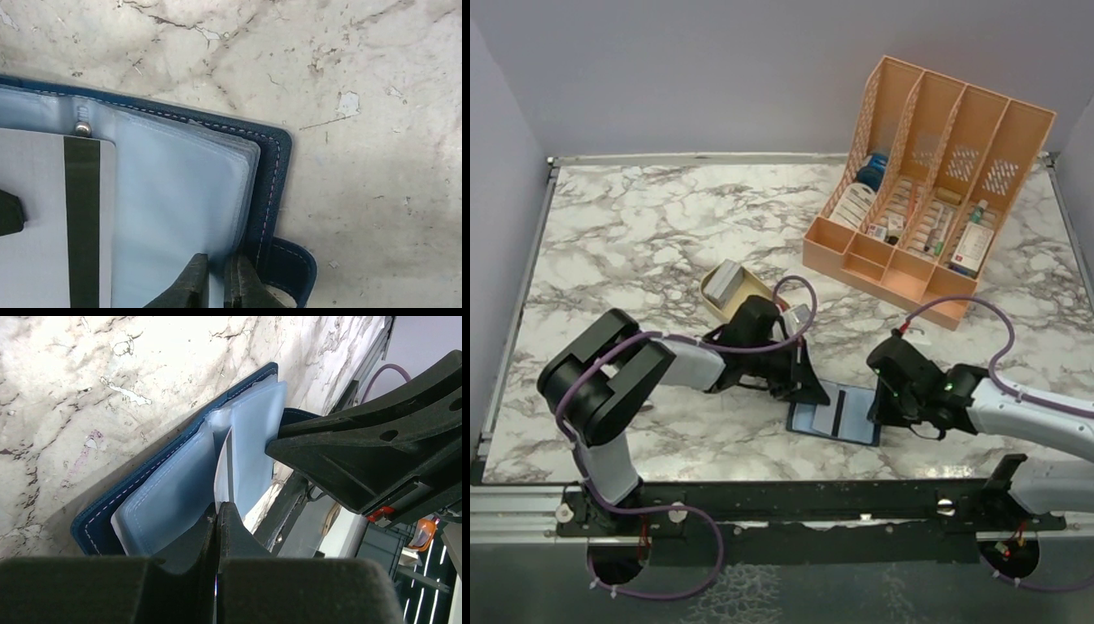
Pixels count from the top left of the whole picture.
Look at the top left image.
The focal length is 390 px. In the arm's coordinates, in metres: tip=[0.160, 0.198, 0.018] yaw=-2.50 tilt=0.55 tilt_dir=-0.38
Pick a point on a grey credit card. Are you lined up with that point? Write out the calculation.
Grey credit card: at (29, 219)
Where the gripper would land: (228, 251)
Error right in the picture ≈ -0.075 m
Error up in the picture ≈ 0.013 m
Picture right, in the arm's axes = (cos(yaw), sin(yaw)) = (cos(-2.50), sin(-2.50)) = (-0.801, -0.598)
Picture up, in the arm's axes = (-sin(yaw), cos(yaw)) = (0.598, -0.801)
Move = error right × picture right + error up × picture up = -0.075 × (-0.801, -0.598) + 0.013 × (0.598, -0.801) = (0.068, 0.034) m
Goal = tip + move = (0.160, 0.198) + (0.068, 0.034) = (0.228, 0.232) m
Distance to move = √(0.068² + 0.034²) = 0.076 m
Lined up (within 0.02 m)? 0.076 ≥ 0.02, so no
